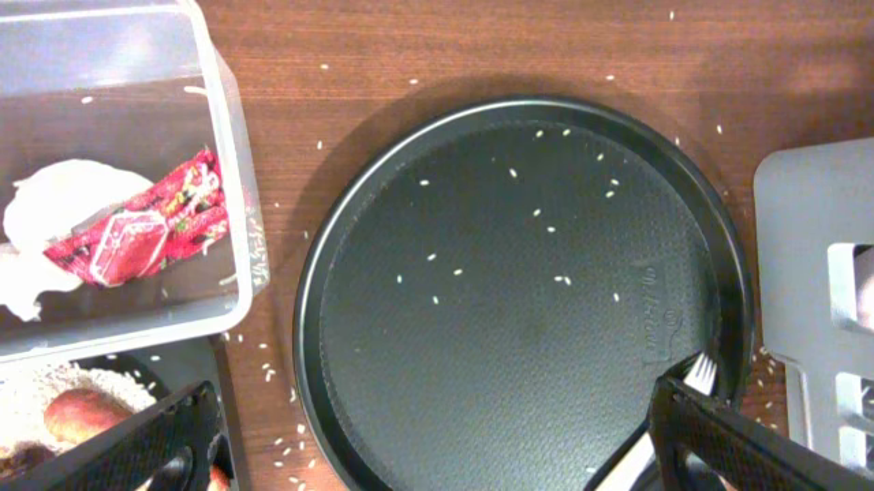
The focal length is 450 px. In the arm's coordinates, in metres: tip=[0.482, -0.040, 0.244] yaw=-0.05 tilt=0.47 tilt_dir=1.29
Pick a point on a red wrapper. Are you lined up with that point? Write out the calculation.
Red wrapper: at (168, 222)
Spot straight below the gripper: (398, 291)
Error right in the image ≈ -0.163 m
Error up in the image ≈ 0.049 m
Image right, in the arm's axes = (cos(yaw), sin(yaw)) = (cos(-0.05), sin(-0.05)) = (0.999, -0.050)
Image up, in the arm's axes = (-sin(yaw), cos(yaw)) = (0.050, 0.999)
Move = error right × image right + error up × image up = -0.163 × (0.999, -0.050) + 0.049 × (0.050, 0.999) = (-0.160, 0.057) m
Goal = tip + move = (0.482, -0.040) + (-0.160, 0.057) = (0.322, 0.017) m
Length of the move = √((-0.160)² + 0.057²) = 0.170 m
Lined up (within 0.02 m)? 0.170 ≥ 0.02, so no
